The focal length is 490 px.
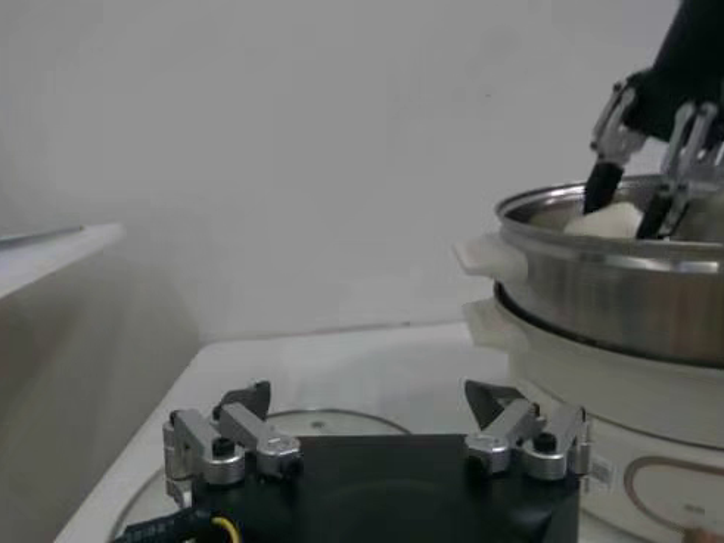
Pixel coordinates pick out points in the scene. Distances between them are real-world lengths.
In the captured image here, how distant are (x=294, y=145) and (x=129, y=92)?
241mm

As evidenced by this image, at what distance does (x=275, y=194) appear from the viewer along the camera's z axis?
70.4 cm

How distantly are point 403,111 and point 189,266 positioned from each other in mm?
391

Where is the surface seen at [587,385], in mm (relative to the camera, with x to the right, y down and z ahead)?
(153, 78, 332)

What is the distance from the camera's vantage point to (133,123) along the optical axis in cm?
67.4

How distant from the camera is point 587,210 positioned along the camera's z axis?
419 mm

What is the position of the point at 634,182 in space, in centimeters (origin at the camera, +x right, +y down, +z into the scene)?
(27.9, -9.1, 50.5)

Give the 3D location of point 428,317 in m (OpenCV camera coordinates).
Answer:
(0.102, 0.072, 0.760)

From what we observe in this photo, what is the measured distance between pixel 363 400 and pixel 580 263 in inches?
12.80

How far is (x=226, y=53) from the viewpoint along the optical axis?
64.8 cm

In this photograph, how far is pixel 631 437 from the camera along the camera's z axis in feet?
1.053

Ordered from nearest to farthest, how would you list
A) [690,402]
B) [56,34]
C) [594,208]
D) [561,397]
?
1. [690,402]
2. [561,397]
3. [594,208]
4. [56,34]

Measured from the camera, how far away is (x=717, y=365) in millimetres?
275

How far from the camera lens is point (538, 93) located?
66.3cm

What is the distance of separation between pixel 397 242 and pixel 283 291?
0.190m

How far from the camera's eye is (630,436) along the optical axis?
1.055 feet

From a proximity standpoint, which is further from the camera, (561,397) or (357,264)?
(357,264)

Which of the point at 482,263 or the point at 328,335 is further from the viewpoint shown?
the point at 328,335

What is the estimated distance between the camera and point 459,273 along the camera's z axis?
0.738 m

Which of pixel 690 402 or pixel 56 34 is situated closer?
pixel 690 402

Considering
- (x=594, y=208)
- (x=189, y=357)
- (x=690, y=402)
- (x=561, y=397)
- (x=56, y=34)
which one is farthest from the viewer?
(x=189, y=357)

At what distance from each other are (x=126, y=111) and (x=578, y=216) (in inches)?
23.72

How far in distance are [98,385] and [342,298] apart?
0.446 meters
